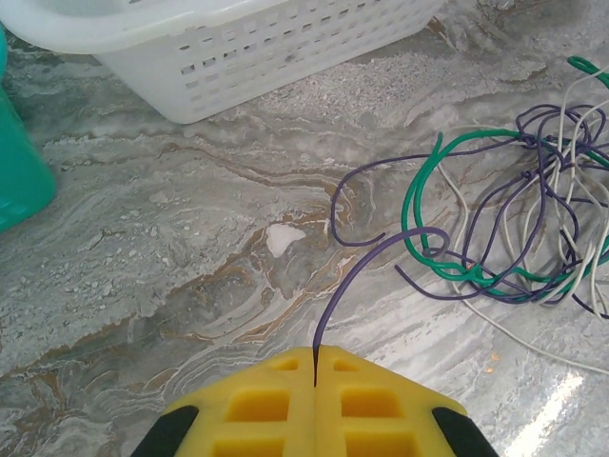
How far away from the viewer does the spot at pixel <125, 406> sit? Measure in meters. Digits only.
0.176
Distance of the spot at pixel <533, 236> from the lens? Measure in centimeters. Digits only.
21.5
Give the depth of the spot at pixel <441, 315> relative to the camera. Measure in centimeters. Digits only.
19.7
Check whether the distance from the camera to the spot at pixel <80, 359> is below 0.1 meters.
no
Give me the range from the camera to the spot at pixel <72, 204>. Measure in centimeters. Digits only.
21.2
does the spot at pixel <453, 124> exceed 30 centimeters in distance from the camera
no
